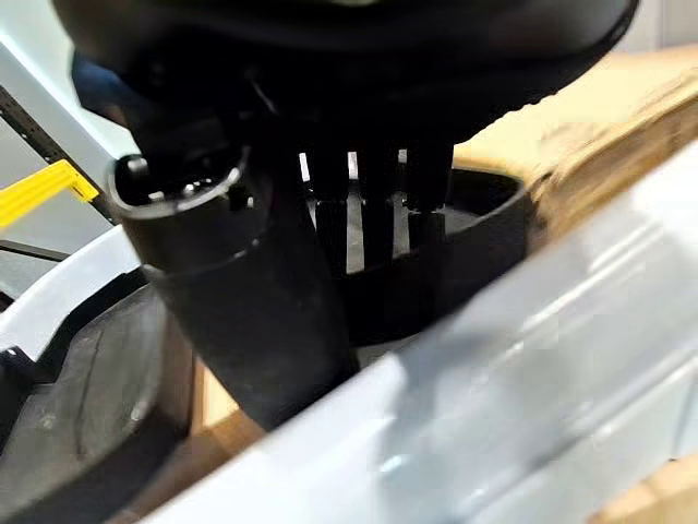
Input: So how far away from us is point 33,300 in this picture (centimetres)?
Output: 32.3 cm
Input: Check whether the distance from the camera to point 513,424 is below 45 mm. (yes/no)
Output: No
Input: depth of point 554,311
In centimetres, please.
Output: 9.7 cm
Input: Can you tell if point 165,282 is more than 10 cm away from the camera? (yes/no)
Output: No
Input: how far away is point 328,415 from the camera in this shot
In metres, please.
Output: 0.088 m
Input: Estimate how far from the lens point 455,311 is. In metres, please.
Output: 0.095 m
